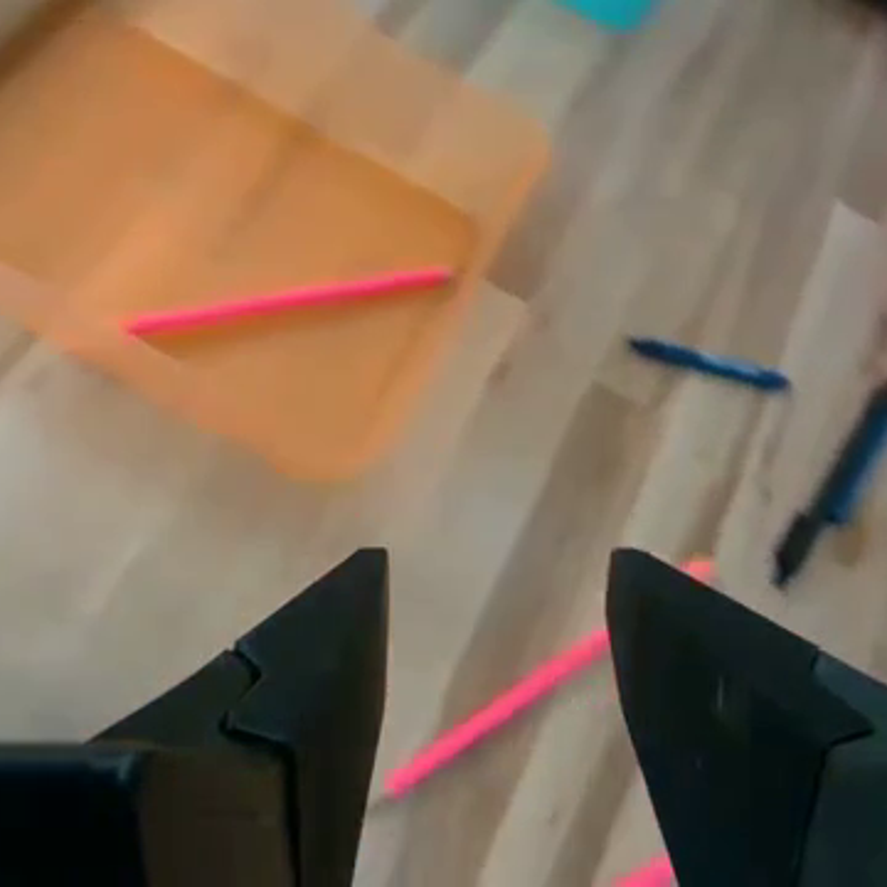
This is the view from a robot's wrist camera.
Input: If you subtract the horizontal image position of the pink stick at [183, 319] from that of the blue pen at [656, 348], measured from the left edge, is the result positive?
Output: yes
Input: To grab the blue pen at [656, 348] from the side while staying clear of the pink stick at [183, 319], approach from its left or right side, camera's view?
Output: right
Input: Which way should the orange bin at [114, 158] be pushed to move it toward the nearest side edge of the photo, right or left?
Output: left
